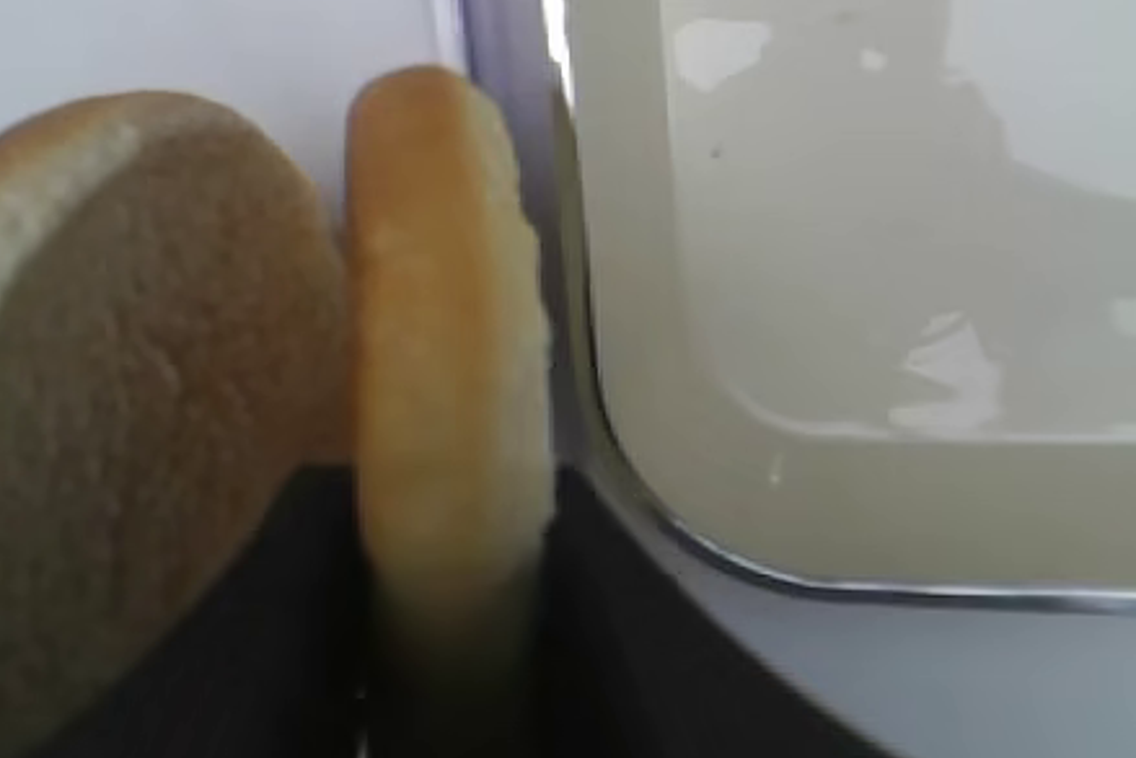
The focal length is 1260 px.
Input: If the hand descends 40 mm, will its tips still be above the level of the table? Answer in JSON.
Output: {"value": true}
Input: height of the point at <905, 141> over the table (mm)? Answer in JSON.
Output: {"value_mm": 0}
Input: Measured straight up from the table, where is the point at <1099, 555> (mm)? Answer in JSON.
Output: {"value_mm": 20}
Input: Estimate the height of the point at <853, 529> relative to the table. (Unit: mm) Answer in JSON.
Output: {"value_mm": 17}
